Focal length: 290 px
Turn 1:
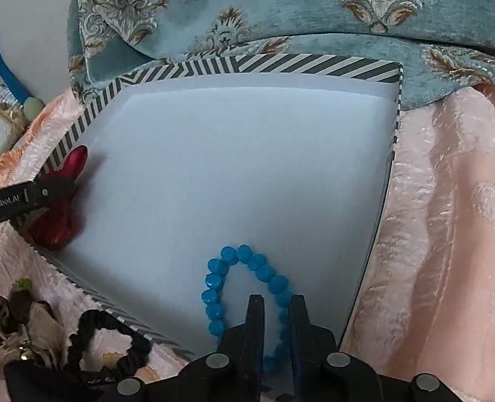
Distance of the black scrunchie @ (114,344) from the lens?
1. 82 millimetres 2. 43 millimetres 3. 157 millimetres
3.
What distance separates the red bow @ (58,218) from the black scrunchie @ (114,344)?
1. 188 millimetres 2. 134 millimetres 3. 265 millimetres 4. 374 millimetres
2.
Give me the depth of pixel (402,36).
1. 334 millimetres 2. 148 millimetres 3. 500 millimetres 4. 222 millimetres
4.
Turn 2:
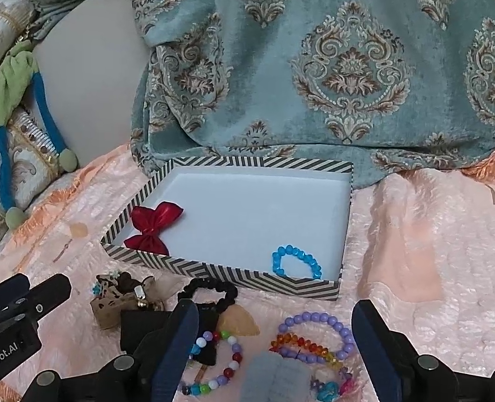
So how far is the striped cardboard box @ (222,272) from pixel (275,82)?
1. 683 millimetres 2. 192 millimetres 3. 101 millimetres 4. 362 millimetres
4.
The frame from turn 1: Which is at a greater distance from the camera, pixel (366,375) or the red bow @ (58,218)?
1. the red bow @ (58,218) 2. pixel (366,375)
1.
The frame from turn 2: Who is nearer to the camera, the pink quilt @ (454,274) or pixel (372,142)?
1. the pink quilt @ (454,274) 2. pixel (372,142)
1.
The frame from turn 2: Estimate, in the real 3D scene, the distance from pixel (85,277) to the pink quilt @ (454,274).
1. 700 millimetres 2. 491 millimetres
2.
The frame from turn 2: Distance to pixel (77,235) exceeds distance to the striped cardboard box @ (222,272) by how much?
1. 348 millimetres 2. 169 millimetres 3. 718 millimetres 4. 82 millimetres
2.
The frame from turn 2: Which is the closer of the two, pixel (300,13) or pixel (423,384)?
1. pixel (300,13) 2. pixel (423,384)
2.
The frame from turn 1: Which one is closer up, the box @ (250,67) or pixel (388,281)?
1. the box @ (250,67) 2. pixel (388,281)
2.
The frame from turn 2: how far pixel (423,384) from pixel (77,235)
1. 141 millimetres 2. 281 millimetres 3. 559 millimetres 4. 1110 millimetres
3.
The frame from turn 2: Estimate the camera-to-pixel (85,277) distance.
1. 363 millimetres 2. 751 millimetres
1.
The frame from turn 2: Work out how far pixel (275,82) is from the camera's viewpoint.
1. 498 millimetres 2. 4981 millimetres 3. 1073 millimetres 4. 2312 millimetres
1.
